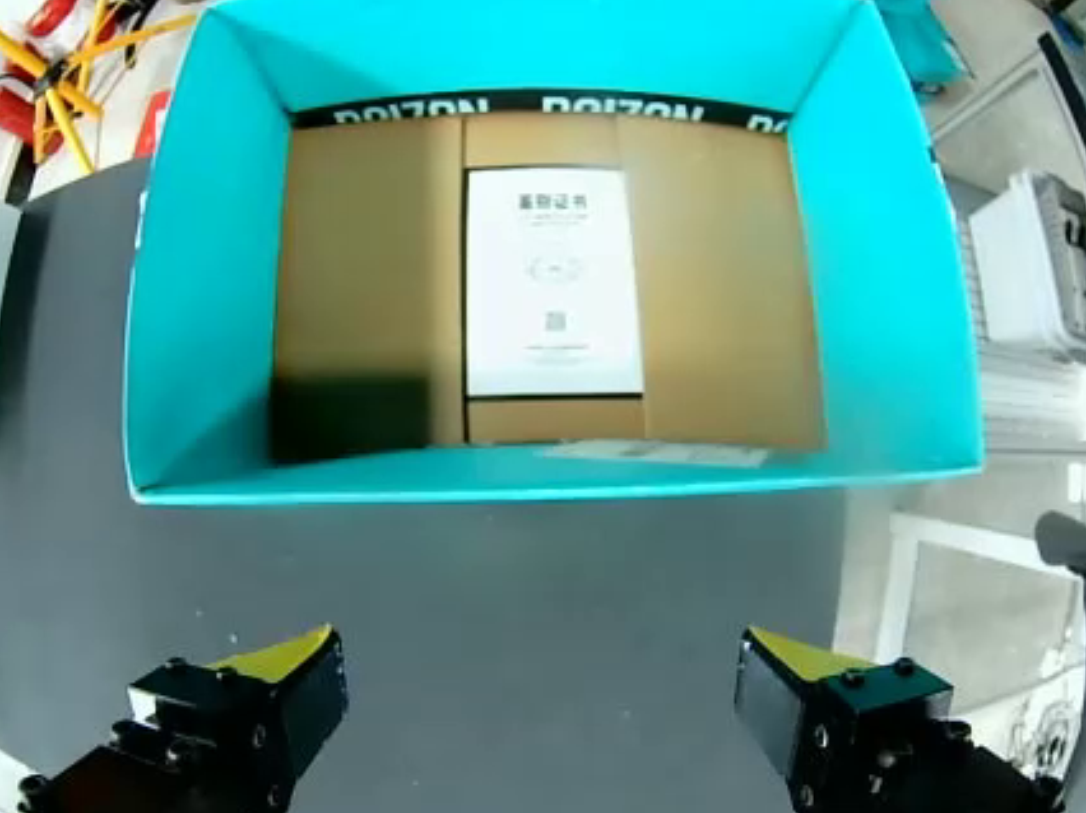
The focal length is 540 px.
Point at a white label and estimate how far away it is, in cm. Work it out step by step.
Position in the image: (551, 281)
Endpoints: (465, 284), (633, 284)
Apparent size = 633 - 465 = 168 px
Physical size ≈ 11.2 cm
Distance = focal length * physical size / apparent size = 540 * 11.2 / 168 = 36.0 cm
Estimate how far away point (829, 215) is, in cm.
30.8
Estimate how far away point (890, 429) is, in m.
0.277
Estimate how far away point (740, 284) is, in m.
0.345
